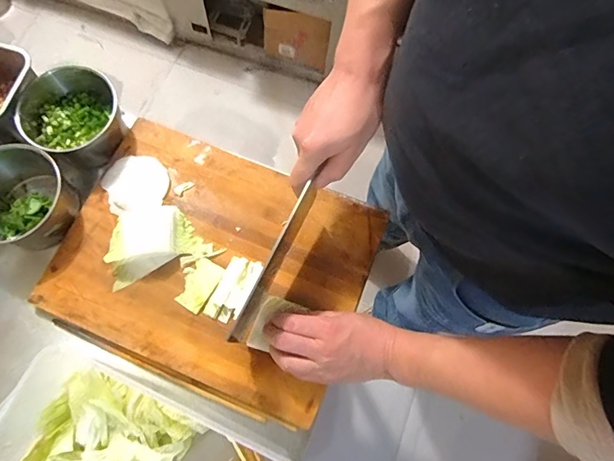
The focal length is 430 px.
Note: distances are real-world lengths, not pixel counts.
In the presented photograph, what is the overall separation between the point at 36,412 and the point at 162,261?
0.219 metres

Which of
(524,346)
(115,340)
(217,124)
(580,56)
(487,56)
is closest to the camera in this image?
(580,56)

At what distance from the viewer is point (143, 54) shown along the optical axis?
1674 mm

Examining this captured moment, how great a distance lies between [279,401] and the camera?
0.529 metres

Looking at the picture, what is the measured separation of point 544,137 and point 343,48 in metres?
0.264

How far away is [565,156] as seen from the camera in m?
0.214

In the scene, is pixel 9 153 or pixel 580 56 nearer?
pixel 580 56

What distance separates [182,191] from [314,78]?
1.208m

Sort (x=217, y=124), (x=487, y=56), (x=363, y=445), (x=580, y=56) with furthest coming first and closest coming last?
(x=217, y=124) > (x=363, y=445) > (x=487, y=56) > (x=580, y=56)

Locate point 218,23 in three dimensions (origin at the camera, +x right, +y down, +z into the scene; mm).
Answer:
(-333, -773, 1585)

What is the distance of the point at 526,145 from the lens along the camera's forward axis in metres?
0.236

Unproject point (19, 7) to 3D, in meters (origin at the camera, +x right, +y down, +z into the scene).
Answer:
(-1.203, -0.932, 1.742)

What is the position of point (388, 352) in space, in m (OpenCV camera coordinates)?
(0.092, 0.139, 0.489)

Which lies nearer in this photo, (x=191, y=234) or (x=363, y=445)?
(x=191, y=234)

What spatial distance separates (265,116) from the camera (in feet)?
5.458

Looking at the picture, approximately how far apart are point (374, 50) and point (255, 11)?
54.49 inches

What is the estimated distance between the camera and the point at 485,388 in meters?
0.403

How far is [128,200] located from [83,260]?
0.329ft

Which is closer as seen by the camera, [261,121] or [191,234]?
[191,234]

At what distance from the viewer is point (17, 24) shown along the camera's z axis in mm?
1702

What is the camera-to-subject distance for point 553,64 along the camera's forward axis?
8.20 inches

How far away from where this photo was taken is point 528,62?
8.77 inches

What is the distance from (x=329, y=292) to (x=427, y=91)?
0.324 meters
